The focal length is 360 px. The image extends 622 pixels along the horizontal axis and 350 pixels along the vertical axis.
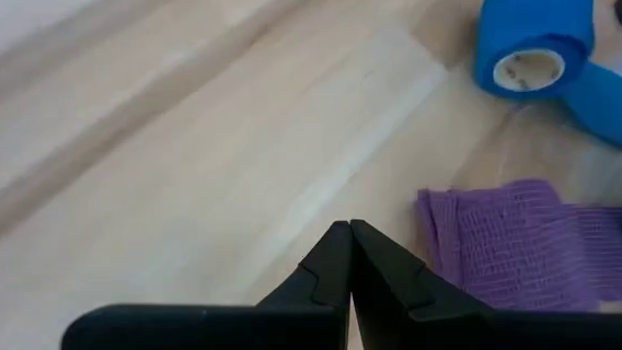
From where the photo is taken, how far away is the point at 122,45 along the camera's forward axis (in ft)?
0.480

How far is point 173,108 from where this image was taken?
0.477ft

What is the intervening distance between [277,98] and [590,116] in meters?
0.194

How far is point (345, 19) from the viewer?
0.607ft

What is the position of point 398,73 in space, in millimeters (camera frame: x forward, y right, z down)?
(185, 45, -53)

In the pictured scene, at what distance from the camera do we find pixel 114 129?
0.446ft

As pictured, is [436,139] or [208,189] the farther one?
[436,139]

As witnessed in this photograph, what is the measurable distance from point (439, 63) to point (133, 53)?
15.4 cm

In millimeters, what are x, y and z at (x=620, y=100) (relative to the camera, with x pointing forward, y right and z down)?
(229, 200, -48)

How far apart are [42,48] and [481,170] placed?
8.05 inches

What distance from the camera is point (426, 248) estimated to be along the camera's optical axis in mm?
159

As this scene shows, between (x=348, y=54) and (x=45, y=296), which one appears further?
(x=348, y=54)

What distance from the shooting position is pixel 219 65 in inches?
6.17

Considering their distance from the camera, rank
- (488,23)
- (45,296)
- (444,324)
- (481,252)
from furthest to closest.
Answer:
(488,23) > (481,252) > (45,296) > (444,324)

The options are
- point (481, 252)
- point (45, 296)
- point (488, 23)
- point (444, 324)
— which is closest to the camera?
point (444, 324)

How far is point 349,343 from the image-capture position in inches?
5.48

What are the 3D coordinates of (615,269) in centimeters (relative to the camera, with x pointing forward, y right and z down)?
(17.2, 14.8, 4.6)

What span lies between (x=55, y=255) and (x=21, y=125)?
0.050 metres

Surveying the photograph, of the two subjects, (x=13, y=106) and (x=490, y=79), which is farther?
(x=490, y=79)

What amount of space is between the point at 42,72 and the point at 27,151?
1.27 inches

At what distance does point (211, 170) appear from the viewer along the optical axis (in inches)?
5.63

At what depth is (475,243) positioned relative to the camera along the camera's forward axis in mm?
152

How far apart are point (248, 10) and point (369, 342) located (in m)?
0.153
